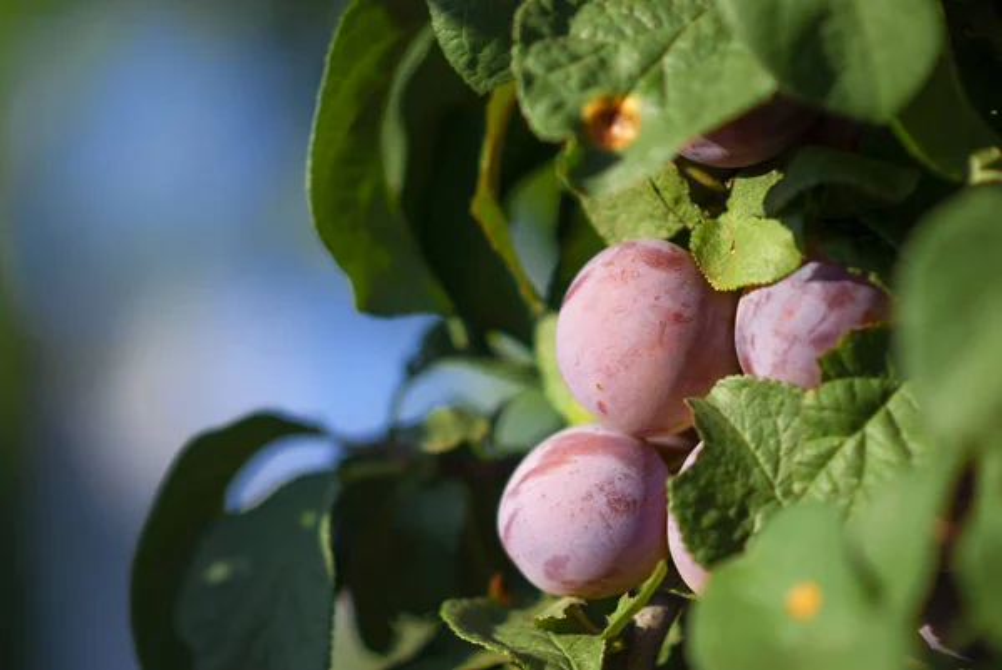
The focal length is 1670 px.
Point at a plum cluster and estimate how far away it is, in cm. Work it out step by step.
Position in the image: (645, 410)
Endpoints: (521, 570), (812, 259)
Span in the image = sqrt((812 - 521)^2 + (570 - 259)^2) = 426 px
Physical span: about 8.5 cm
Distance from the camera = focal length * physical span / span in the image = 1670 * 8.5 / 426 = 33.3 cm
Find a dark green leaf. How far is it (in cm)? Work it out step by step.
Position in the image: (789, 453)
Endpoints: (672, 500), (915, 406)
Span in the image = sqrt((915 - 672)^2 + (500 - 406)^2) = 261 px
Physical span: about 4.6 cm
Distance from the camera = focal length * physical span / span in the image = 1670 * 4.6 / 261 = 29.4 cm
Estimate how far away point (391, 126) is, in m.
0.422
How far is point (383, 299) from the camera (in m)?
0.422
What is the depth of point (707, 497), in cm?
29.9
